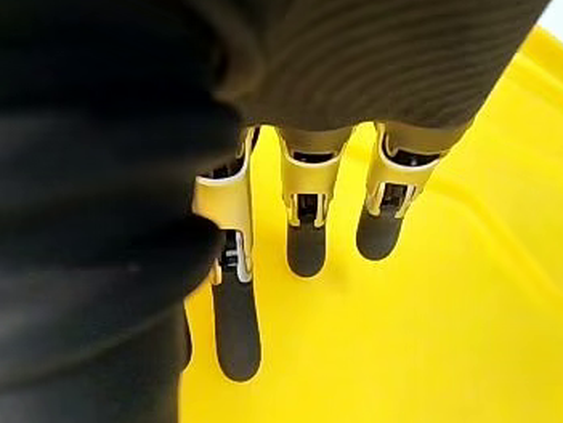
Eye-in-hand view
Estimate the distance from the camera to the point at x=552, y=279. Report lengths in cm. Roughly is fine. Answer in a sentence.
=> The range from the camera to the point at x=552, y=279 is 27 centimeters.
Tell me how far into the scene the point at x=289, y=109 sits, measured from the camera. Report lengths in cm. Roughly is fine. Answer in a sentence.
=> The scene depth at the point at x=289, y=109 is 9 centimeters.
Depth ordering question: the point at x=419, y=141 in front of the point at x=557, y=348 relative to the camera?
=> yep
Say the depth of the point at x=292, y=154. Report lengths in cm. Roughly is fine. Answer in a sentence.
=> From the viewpoint of this photo, the point at x=292, y=154 is 14 centimeters away.
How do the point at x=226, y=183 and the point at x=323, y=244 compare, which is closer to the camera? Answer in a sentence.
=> Checking the point at x=226, y=183 against the point at x=323, y=244, the one with less depth is the point at x=226, y=183.
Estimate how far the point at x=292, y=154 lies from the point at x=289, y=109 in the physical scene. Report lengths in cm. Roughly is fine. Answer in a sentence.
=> The straight-line distance between the point at x=289, y=109 and the point at x=292, y=154 is 5 centimeters.
